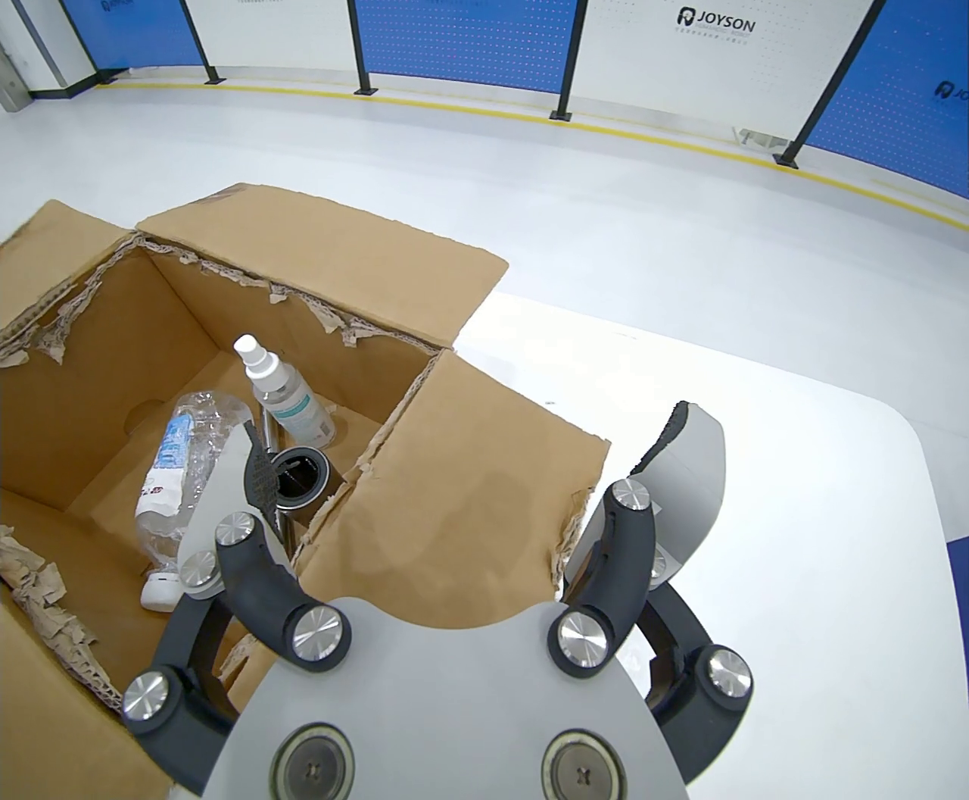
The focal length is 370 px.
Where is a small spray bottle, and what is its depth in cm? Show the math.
Position in the image: (284, 396)
Endpoints: (263, 406), (302, 377)
Size in the image = sqrt((302 - 263)^2 + (406 - 377)^2) = 49 px
Actual size ≈ 3.9 cm
Depth = focal length * actual size / size in the image = 370 * 3.9 / 49 = 29.4 cm
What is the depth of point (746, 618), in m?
0.294
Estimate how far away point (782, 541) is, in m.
0.329
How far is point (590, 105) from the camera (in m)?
2.268
